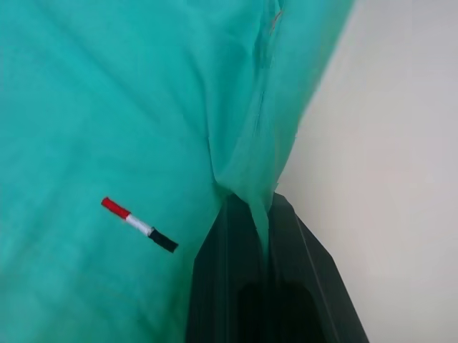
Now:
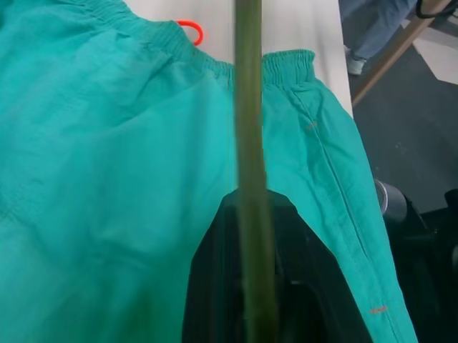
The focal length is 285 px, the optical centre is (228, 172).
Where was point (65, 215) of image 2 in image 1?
[98, 67]
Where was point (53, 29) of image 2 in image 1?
out of view
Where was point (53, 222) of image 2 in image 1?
[85, 75]
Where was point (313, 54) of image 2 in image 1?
out of view
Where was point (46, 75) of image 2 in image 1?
out of view
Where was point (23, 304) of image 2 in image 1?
[49, 151]
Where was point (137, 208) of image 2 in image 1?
[177, 53]
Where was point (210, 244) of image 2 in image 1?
on the gripper
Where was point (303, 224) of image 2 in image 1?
on the gripper
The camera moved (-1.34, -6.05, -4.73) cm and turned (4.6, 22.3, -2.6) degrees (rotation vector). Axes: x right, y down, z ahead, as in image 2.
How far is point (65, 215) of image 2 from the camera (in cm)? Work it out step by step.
Match in image 1: (98, 67)
Lens distortion: small
With the camera's turn undone = (98, 67) rotated by (-4.6, -22.3, 2.6) degrees = (-61, 54)
Parallax in y = 54 - 215 = -161 px
Pixels from centre = 54 - 172 = -118 px
Depth = (focal length * move down - pixels from centre * move ahead) / parallax = (285 * (-6.05) - (-118) * (-4.73)) / (-161) = (-1724.25 - 558.14) / (-161) = -2282.39 / (-161) = 14.2 cm
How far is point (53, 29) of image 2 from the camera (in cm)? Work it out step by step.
Match in image 1: out of view, so can't triangulate
Depth ≈ 19.2 cm
